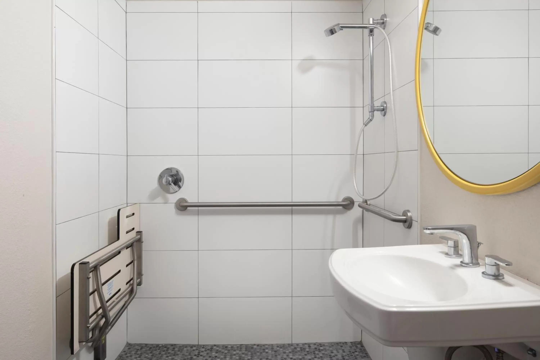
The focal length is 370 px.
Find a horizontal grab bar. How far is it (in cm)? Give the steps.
Location: (343, 204)
Edges: (175, 204), (353, 203)
Size in the image = √((353 − 175)² + (204 − 203)²) = 178 px
Real size ≈ 100.6 cm
Distance from the camera = focal length × real size / size in the image = 370 × 100.6 / 178 = 209.1 cm
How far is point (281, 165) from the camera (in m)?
2.139
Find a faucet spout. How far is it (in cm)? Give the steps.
Location: (464, 240)
Edges: (436, 225), (479, 263)
Size in the image = √((479 − 436)² + (263 − 225)²) = 57 px
Real size ≈ 17.9 cm
Distance from the camera = focal length × real size / size in the image = 370 × 17.9 / 57 = 116.2 cm
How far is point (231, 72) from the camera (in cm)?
211.7
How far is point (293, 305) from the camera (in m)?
2.153
